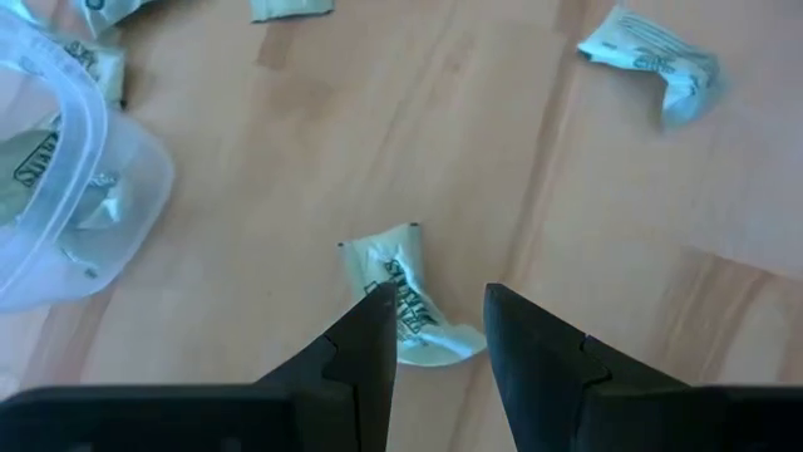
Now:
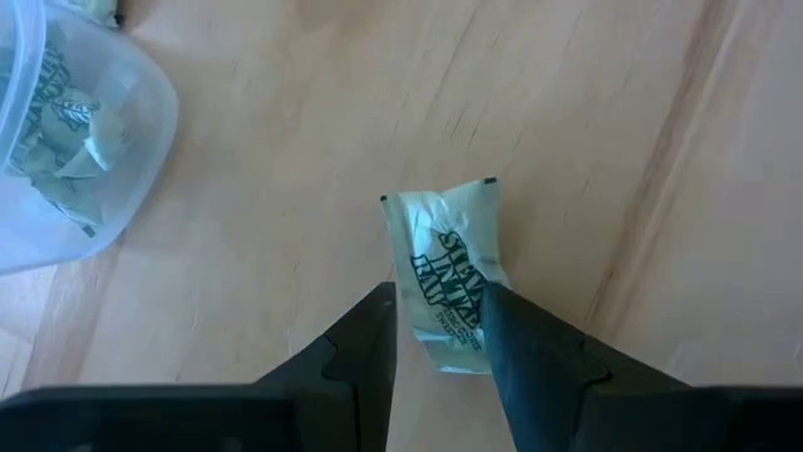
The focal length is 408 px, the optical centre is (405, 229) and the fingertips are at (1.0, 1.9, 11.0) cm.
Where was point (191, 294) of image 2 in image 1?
[178, 321]
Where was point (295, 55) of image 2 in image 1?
[267, 136]
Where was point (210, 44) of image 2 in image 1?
[200, 125]
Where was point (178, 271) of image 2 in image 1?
[167, 302]
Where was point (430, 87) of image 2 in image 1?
[368, 165]
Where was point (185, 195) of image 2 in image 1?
[173, 242]
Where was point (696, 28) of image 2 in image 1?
[546, 116]
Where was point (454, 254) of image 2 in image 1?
[397, 278]
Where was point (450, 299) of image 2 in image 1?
[398, 311]
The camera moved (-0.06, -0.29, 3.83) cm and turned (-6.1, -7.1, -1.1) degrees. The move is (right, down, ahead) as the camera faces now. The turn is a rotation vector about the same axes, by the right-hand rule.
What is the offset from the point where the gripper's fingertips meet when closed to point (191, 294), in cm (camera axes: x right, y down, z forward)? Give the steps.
Same point in image 1: (178, 321)
Lens distortion: small
Without the rotation = (178, 321) rotated by (6.1, 7.1, 1.1) degrees = (242, 269)
Parallax in x = 242 − 191 = 51 px
Pixels from centre = 242 − 405 = -163 px
Depth = (focal length × move right − pixels from centre × move ahead) / parallax = (408 × (-0.06) − (-163) × 3.83) / 51 = (-24.48 − (-624.29)) / 51 = 599.81 / 51 = 11.8 cm
Right of the camera = (x − centre x) × depth / focal length = (191 − 405) × 11.8 / 408 = -6.2 cm
Down from the camera = (y − centre y) × depth / focal length = (294 − 229) × 11.8 / 408 = 1.9 cm
Offset = (right, down, depth) − fingertips = (-6.2, 1.9, 11.8) − (1.0, 1.9, 11.0) = (-7.2, 0.0, 0.8) cm
Is that point where the fingertips would close? no
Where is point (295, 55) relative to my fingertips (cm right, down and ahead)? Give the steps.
Same point in image 1: (267, 136)
Lens distortion: small
Without the rotation = (267, 136) rotated by (6.1, 7.1, 1.1) degrees = (320, 91)
Parallax in y = 91 − 55 = 36 px
Pixels from centre = 91 − 229 = -138 px
Depth = (focal length × move down − pixels from centre × move ahead) / parallax = (408 × (-0.29) − (-138) × 3.83) / 36 = (-118.32 − (-528.54)) / 36 = 410.22 / 36 = 11.4 cm
Right of the camera = (x − centre x) × depth / focal length = (295 − 405) × 11.4 / 408 = -3.1 cm
Down from the camera = (y − centre y) × depth / focal length = (55 − 229) × 11.4 / 408 = -4.9 cm
Offset = (right, down, depth) − fingertips = (-3.1, -4.9, 11.4) − (1.0, 1.9, 11.0) = (-4.1, -6.8, 0.4) cm
Is that point where the fingertips would close? no
